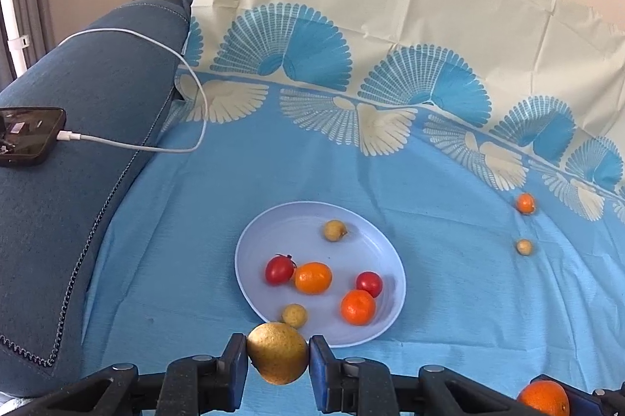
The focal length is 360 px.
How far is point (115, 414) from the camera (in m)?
0.071
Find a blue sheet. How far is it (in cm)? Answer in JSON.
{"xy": [584, 311], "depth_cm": 43.2}
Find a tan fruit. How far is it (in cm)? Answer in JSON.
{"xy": [278, 350], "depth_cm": 13.2}
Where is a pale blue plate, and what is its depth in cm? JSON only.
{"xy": [285, 229], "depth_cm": 43.2}
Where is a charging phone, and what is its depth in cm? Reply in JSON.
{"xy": [3, 137], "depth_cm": 24.3}
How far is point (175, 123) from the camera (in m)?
0.539
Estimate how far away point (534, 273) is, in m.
0.470
